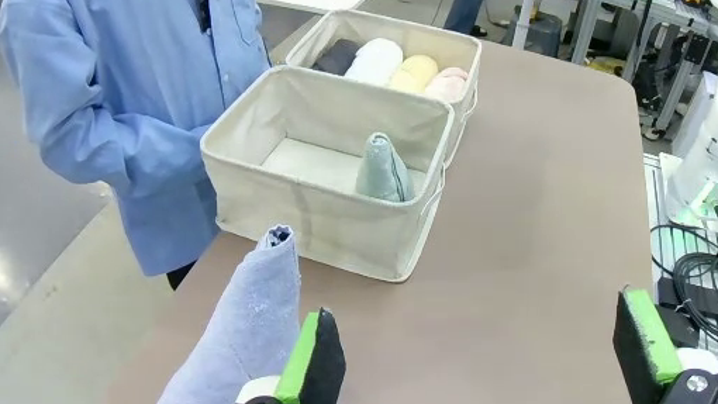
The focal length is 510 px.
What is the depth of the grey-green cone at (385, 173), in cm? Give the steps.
Actual size ≈ 7.3 cm
Edge pixels: (385, 135), (385, 200)
Apparent size = 200 - 135 = 65 px
Distance = focal length * actual size / apparent size = 510 * 7.3 / 65 = 57.3 cm
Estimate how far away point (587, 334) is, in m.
0.602
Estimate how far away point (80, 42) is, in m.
0.536
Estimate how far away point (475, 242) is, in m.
0.699
